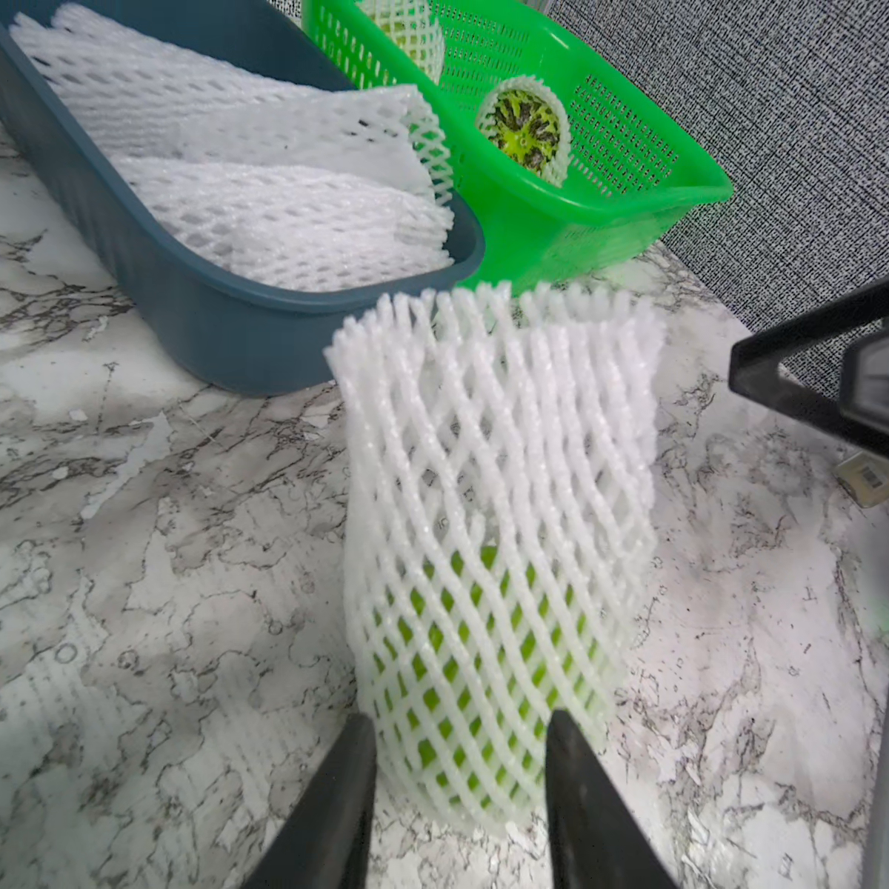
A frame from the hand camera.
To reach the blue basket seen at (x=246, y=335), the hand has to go left.
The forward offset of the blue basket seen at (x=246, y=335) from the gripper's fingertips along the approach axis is 4.5 in.
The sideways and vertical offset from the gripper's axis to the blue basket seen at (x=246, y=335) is 2.9 in left and 1.7 in up.
